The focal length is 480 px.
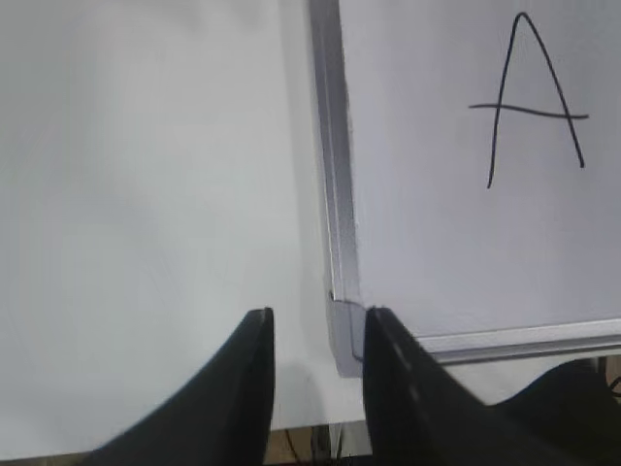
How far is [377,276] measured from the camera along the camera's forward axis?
28.8cm

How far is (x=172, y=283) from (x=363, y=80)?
0.16 m

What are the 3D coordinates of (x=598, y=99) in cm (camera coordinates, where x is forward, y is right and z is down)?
(28.2, 16.9, -6.9)

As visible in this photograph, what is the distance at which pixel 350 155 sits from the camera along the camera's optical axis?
0.915 feet

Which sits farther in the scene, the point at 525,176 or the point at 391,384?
the point at 525,176

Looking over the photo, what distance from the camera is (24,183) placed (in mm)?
274

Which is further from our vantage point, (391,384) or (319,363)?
(319,363)

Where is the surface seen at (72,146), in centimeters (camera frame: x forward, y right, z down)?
(27.3, -13.5, -4.0)

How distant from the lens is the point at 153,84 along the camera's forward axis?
0.892ft

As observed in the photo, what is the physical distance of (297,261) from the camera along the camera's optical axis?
287 mm

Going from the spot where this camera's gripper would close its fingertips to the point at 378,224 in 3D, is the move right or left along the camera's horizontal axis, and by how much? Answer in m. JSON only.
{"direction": "right", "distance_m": 0.038}

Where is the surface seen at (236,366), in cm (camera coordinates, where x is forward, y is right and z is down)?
(8.8, -1.4, 2.7)

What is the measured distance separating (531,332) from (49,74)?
0.32 m

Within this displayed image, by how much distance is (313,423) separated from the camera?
30.0 centimetres

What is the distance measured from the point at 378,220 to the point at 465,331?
8.7 cm

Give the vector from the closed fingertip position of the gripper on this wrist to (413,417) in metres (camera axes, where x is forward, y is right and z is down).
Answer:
(-0.047, 0.013, -0.005)

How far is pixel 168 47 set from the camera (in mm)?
270

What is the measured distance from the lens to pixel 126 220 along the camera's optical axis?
0.917 ft

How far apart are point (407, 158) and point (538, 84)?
8.7 cm

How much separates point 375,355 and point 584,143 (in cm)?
24.8

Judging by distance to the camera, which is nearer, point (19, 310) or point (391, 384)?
point (391, 384)

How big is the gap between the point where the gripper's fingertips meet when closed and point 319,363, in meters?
0.18

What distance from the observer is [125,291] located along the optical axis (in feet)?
0.93

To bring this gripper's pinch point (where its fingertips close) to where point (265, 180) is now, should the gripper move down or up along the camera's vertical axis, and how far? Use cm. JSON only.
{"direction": "up", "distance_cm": 5.7}

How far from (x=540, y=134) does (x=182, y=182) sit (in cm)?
21.2
